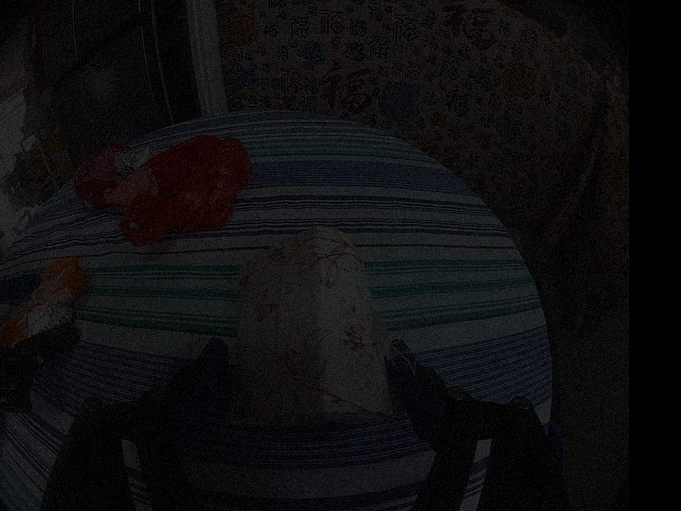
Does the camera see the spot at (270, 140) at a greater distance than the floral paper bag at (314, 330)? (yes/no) Yes
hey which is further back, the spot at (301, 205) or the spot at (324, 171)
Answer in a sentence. Comparing the spot at (324, 171) and the spot at (301, 205), the more distant object is the spot at (324, 171).
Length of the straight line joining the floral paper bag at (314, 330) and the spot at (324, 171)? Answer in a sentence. In the real scene, the floral paper bag at (314, 330) and the spot at (324, 171) are separated by 20.3 cm, point to point.
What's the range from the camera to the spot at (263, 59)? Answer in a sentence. From the look of it, the spot at (263, 59) is 49.1 cm from the camera.
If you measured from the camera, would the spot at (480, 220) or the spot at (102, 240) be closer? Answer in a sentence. Of the spot at (102, 240) and the spot at (480, 220), the one nearer the lens is the spot at (102, 240).
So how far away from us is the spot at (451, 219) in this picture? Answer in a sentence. The z-distance from the camera to the spot at (451, 219) is 21.9 cm.
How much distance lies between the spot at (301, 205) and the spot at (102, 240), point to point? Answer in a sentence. The Euclidean distance from the spot at (301, 205) to the spot at (102, 240) measures 20.5 cm.
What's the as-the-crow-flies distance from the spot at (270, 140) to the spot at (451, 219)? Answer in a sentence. As the crow flies, the spot at (270, 140) to the spot at (451, 219) is 25.2 cm.
